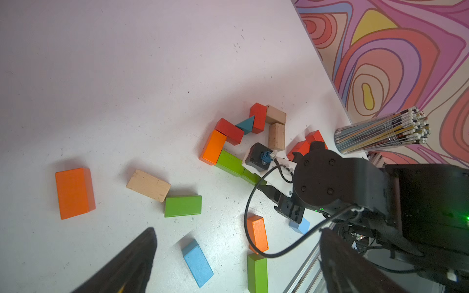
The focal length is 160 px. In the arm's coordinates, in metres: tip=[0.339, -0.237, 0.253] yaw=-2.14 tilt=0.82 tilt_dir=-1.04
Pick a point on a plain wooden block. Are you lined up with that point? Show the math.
Plain wooden block: at (144, 183)
Going straight down, the gripper lands at: (181, 205)
Error right in the picture ≈ -0.060 m
Error up in the picture ≈ 0.033 m
Picture right, in the arm's axes = (cos(yaw), sin(yaw)) = (cos(-2.14), sin(-2.14)) = (-0.539, -0.842)
Picture up, in the arm's axes = (-sin(yaw), cos(yaw)) = (0.842, -0.539)
Move = error right * picture right + error up * picture up = -0.060 * (-0.539, -0.842) + 0.033 * (0.842, -0.539) = (0.060, 0.033) m
New position = tip + move = (0.339, -0.237) + (0.060, 0.033) = (0.399, -0.204) m
Length of the move = sqrt(0.060^2 + 0.033^2) = 0.068 m
Lined up (within 0.02 m)? 0.068 >= 0.02, so no
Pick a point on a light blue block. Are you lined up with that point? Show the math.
Light blue block: at (194, 257)
Going straight down, the gripper lands at: (181, 205)
Error right in the picture ≈ 0.026 m
Error up in the picture ≈ -0.080 m
Picture right, in the arm's axes = (cos(yaw), sin(yaw)) = (cos(-2.14), sin(-2.14)) = (-0.539, -0.842)
Picture up, in the arm's axes = (-sin(yaw), cos(yaw)) = (0.842, -0.539)
Move = error right * picture right + error up * picture up = 0.026 * (-0.539, -0.842) + (-0.080) * (0.842, -0.539) = (-0.081, 0.021) m
New position = tip + move = (0.339, -0.237) + (-0.081, 0.021) = (0.258, -0.216) m
Length of the move = sqrt((-0.081)^2 + 0.021^2) = 0.084 m
Lined up (within 0.02 m)? 0.084 >= 0.02, so no
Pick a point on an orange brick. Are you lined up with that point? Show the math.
Orange brick: at (75, 193)
Going straight down, the gripper lands at: (181, 205)
Error right in the picture ≈ -0.141 m
Error up in the picture ≈ 0.019 m
Picture right, in the arm's axes = (cos(yaw), sin(yaw)) = (cos(-2.14), sin(-2.14)) = (-0.539, -0.842)
Picture up, in the arm's axes = (-sin(yaw), cos(yaw)) = (0.842, -0.539)
Move = error right * picture right + error up * picture up = -0.141 * (-0.539, -0.842) + 0.019 * (0.842, -0.539) = (0.092, 0.108) m
New position = tip + move = (0.339, -0.237) + (0.092, 0.108) = (0.431, -0.129) m
Length of the move = sqrt(0.092^2 + 0.108^2) = 0.142 m
Lined up (within 0.02 m)? 0.142 >= 0.02, so no
